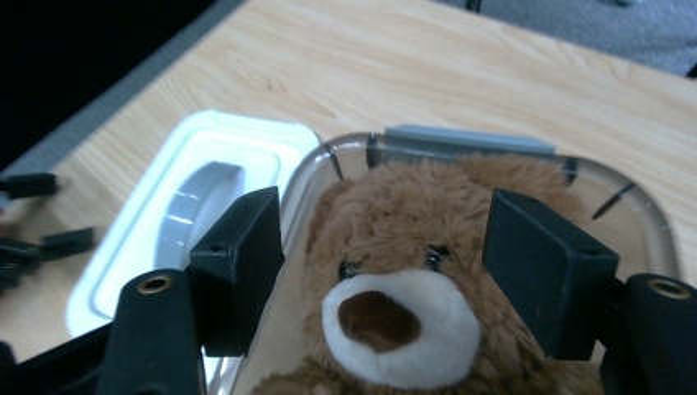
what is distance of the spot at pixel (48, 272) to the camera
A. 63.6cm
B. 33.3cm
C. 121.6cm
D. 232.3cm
B
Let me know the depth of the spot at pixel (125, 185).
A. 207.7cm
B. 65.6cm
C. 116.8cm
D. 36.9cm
D
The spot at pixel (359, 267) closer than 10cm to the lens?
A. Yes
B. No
B
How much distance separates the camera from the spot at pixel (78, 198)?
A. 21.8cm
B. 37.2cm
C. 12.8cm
B
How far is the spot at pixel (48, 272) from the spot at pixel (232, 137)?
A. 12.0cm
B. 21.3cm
B
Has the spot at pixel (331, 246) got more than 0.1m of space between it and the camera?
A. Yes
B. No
A
